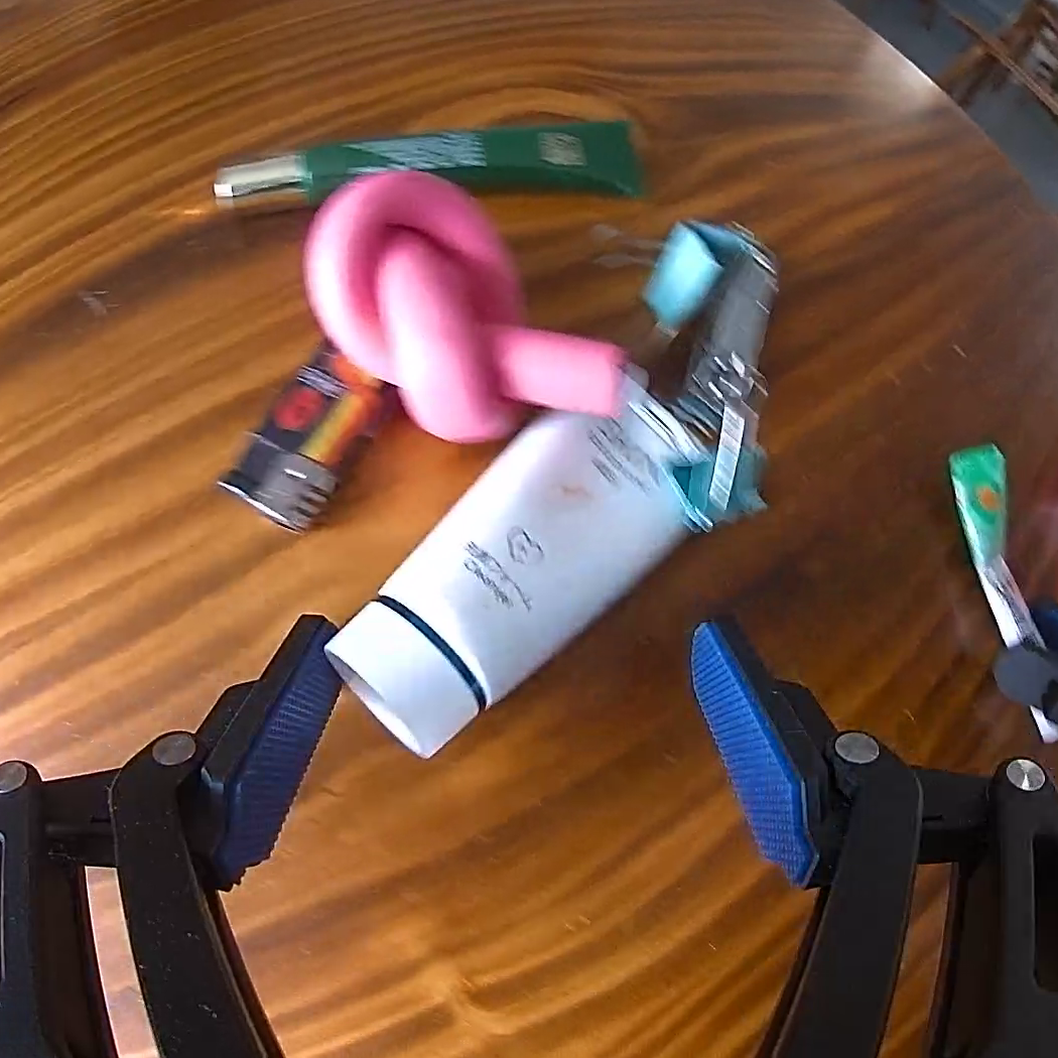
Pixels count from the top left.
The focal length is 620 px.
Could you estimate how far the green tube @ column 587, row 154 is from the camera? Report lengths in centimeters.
17.0 cm.
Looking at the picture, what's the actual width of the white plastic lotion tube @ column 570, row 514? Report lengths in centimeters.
3.4 cm.
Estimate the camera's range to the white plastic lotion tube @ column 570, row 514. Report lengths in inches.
4.9 in.
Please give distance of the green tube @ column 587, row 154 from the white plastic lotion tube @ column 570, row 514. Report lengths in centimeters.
11.3 cm.
